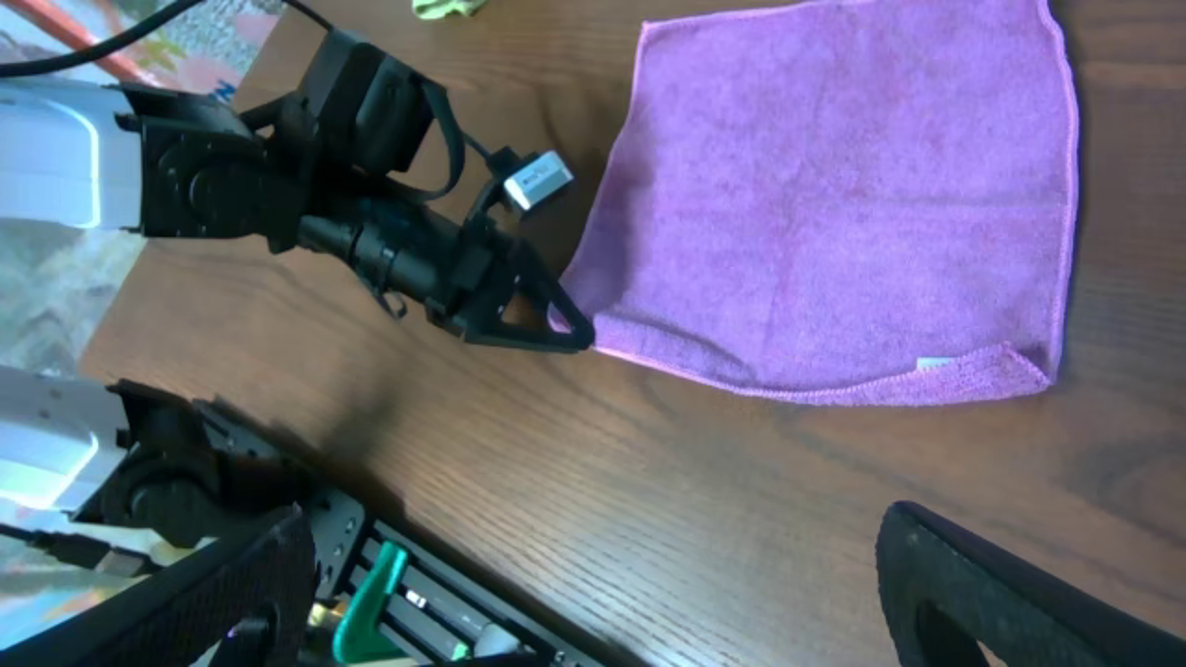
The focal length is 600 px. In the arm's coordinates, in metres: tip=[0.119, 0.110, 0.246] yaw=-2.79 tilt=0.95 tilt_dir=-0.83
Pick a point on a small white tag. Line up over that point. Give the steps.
Small white tag: pixel (929, 362)
Spot straight below the gripper: (829, 588)
Gap right in the image ≈ 0.067 m
Gap up in the image ≈ 0.109 m
Image right, in the arm's axes = (cos(yaw), sin(yaw)) = (cos(-2.79), sin(-2.79)) = (-0.939, -0.344)
Image up, in the arm's axes = (-sin(yaw), cos(yaw)) = (0.344, -0.939)
Move = gap right × image right + gap up × image up = 0.067 × (-0.939, -0.344) + 0.109 × (0.344, -0.939) = (-0.025, -0.125) m
Target = tip + move = (0.119, 0.110) + (-0.025, -0.125) = (0.094, -0.015) m
Distance to move = √((-0.025)² + (-0.125)²) = 0.127 m
Lined up before moving (within 0.02 m)? 0.127 ≥ 0.02, so no
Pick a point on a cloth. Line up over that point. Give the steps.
Cloth: pixel (821, 262)
Spot straight below the gripper: (829, 588)
Gap right in the image ≈ 0.023 m
Gap up in the image ≈ 0.181 m
Image right, in the arm's axes = (cos(yaw), sin(yaw)) = (cos(-2.79), sin(-2.79)) = (-0.939, -0.344)
Image up, in the arm's axes = (-sin(yaw), cos(yaw)) = (0.344, -0.939)
Move = gap right × image right + gap up × image up = 0.023 × (-0.939, -0.344) + 0.181 × (0.344, -0.939) = (0.041, -0.178) m
Target = tip + move = (0.119, 0.110) + (0.041, -0.178) = (0.160, -0.068) m
Distance to move = √(0.041² + (-0.178)²) = 0.183 m
Lined up before moving (within 0.02 m)? 0.183 ≥ 0.02, so no
